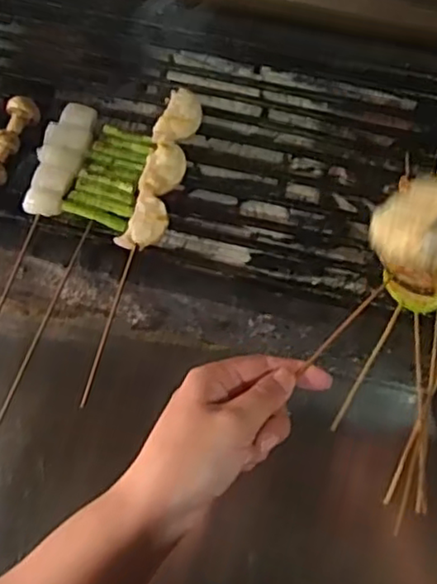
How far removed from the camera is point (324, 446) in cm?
55.5

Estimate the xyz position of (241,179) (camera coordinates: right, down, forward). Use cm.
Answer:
(1.9, -9.3, 52.6)

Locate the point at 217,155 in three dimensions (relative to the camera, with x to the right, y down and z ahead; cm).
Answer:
(-0.1, -11.2, 52.8)

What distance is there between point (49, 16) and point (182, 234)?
0.839ft

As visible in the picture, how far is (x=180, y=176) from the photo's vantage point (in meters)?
0.471

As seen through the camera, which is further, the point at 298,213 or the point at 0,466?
the point at 0,466

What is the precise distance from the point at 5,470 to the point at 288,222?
0.316 m

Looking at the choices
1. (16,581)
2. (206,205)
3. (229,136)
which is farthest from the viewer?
(229,136)

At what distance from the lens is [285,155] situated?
555 mm

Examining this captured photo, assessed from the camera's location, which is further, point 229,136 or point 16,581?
point 229,136

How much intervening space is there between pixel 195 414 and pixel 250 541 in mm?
220

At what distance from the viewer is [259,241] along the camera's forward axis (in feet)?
1.606

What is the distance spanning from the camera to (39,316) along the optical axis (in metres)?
0.611

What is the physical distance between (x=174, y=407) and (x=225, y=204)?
18.8cm

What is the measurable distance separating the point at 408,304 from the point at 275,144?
201 millimetres

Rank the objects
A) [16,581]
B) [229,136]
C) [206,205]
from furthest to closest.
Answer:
[229,136], [206,205], [16,581]

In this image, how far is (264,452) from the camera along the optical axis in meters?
0.379

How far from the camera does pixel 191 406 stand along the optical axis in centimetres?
37.1

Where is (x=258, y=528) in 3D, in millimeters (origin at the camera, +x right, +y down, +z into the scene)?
(32, 188, 541)

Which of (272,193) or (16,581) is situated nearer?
(16,581)

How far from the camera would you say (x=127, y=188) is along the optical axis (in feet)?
1.544

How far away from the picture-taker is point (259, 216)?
1.629 ft
